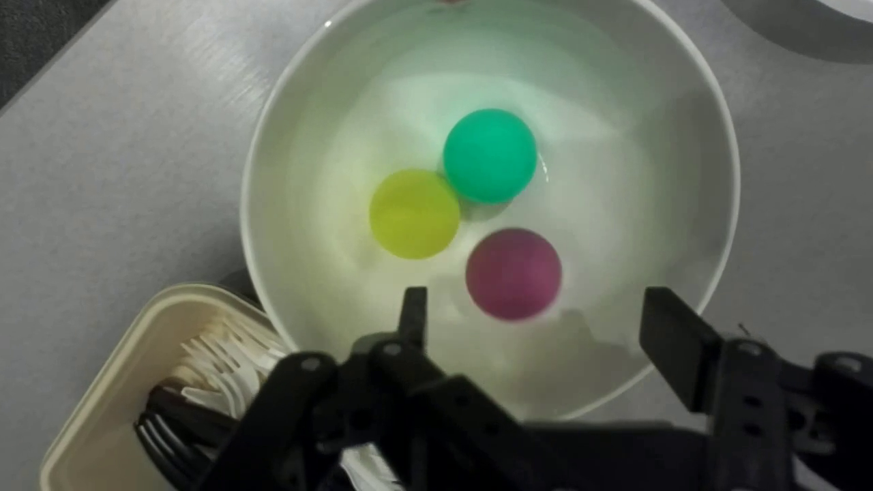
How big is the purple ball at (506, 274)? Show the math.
Real size ≈ 4.5 cm
Endpoints: (466, 274), (562, 274)
Size in the image = 562 − 466 = 96 px
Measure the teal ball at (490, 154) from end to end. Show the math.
Real size ≈ 4.0 cm
Endpoints: (490, 108), (490, 204)
Size in the image = 204 − 108 = 96 px
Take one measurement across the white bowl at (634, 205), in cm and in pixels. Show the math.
Real size ≈ 17.5 cm
Endpoints: (240, 210), (738, 210)
Size in the image = 738 − 240 = 498 px
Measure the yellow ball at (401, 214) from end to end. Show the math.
Real size ≈ 4.0 cm
Endpoints: (369, 214), (460, 214)
Size in the image = 460 − 369 = 91 px
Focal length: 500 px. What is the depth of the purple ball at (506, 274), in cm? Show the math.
Distance = focal length × real size ÷ size in the image = 500 × 4.5 ÷ 96 = 23.4 cm
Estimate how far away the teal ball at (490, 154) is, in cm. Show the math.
Distance = focal length × real size ÷ size in the image = 500 × 4.0 ÷ 96 = 20.8 cm
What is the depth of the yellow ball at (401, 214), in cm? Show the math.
Distance = focal length × real size ÷ size in the image = 500 × 4.0 ÷ 91 = 22.0 cm
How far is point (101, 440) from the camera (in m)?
0.237
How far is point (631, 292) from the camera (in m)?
0.220
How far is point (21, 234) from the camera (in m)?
0.238
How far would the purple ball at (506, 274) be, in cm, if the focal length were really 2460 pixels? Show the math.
Distance = focal length × real size ÷ size in the image = 2460 × 4.5 ÷ 96 = 115.3 cm
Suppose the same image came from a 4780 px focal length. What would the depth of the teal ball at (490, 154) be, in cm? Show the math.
Distance = focal length × real size ÷ size in the image = 4780 × 4.0 ÷ 96 = 199.2 cm
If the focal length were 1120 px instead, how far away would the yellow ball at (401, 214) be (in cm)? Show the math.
Distance = focal length × real size ÷ size in the image = 1120 × 4.0 ÷ 91 = 49.2 cm
